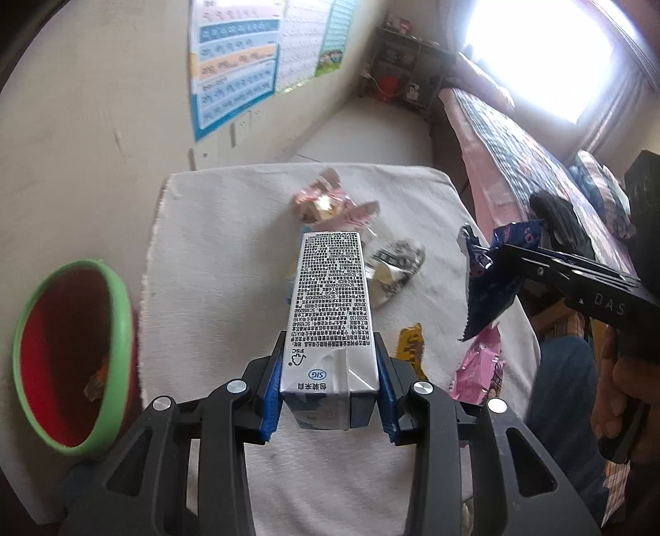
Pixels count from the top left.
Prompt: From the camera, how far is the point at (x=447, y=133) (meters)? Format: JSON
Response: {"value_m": 1.183}

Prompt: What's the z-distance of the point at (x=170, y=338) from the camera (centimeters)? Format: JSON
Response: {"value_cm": 21.8}

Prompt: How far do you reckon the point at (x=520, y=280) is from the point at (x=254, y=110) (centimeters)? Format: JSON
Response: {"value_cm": 81.3}

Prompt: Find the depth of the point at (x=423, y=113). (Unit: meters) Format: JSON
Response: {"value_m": 1.851}

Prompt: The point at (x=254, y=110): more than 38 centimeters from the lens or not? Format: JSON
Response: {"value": true}

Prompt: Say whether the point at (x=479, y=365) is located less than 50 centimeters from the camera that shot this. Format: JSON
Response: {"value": true}

